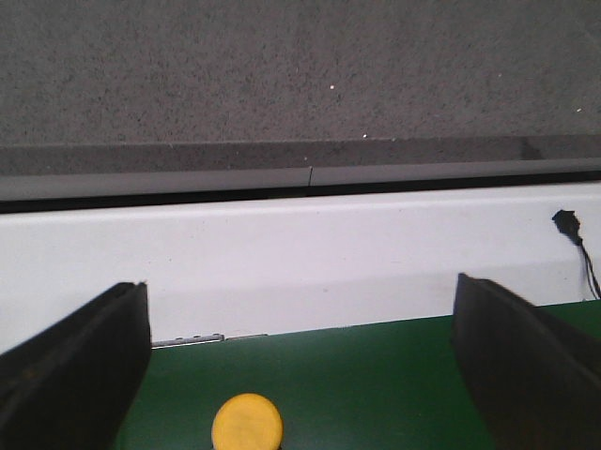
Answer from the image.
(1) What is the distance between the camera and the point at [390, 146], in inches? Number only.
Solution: 18.7
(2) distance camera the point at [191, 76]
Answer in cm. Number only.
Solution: 49.4
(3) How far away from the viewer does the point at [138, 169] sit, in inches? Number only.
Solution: 18.0
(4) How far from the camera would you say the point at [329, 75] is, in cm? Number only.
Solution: 51.9
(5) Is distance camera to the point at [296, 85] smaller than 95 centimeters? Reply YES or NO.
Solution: YES
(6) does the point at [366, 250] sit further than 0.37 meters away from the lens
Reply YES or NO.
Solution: YES
